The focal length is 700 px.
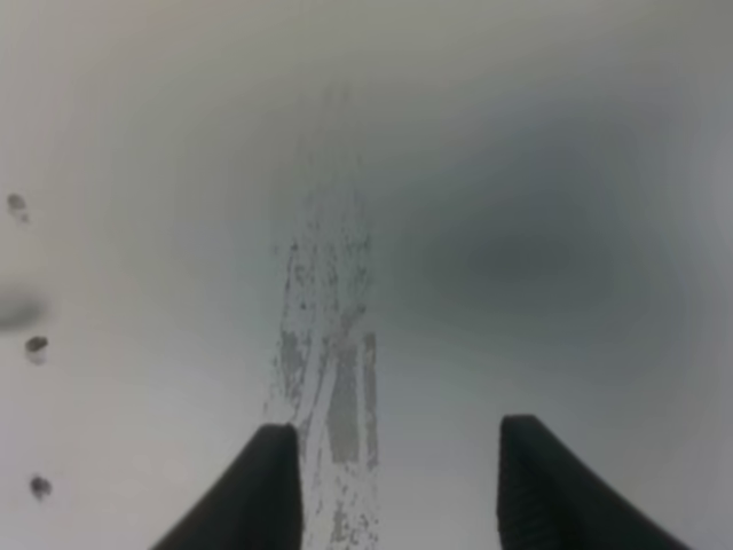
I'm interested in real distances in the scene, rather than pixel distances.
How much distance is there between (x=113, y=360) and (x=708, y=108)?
30.5cm

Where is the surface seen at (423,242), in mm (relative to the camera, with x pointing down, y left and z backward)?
(-16, -26, -332)

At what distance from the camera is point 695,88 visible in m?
0.332

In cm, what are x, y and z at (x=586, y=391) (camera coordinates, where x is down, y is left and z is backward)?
(5.5, -10.3, -33.3)

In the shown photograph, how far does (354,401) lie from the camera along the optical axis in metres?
0.332

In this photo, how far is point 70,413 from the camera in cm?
33.2

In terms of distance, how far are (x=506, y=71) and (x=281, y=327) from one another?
0.162 meters

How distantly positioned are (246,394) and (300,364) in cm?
2.9

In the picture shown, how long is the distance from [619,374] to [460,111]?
145 mm

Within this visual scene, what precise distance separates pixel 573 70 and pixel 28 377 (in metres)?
0.295

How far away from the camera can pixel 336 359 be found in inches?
13.07

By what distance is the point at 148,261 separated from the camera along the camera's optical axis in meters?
0.332

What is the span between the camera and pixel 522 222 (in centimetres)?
33.2

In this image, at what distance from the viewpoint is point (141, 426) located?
332 mm

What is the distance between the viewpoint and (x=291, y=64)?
1.088 ft

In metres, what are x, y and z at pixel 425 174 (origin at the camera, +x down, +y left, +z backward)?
(-0.048, -0.027, -0.332)

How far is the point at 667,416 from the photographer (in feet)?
1.093

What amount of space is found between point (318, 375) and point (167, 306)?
0.079 metres
